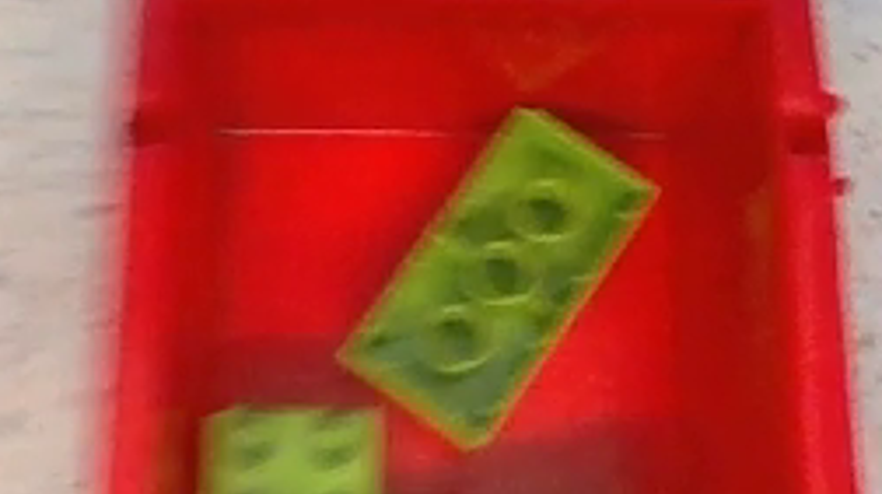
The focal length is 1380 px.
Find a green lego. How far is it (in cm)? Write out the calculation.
Location: (470, 313)
Opposite edges: (408, 405), (591, 144)
Size in pixels = sqrt((591 - 408)^2 + (405 - 144)^2) = 319 px
True size ≈ 6.5 cm
Depth = focal length * true size / size in pixels = 1380 * 6.5 / 319 = 28.1 cm
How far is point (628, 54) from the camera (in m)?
0.260
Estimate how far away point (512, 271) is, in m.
0.279
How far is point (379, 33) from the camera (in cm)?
25.5
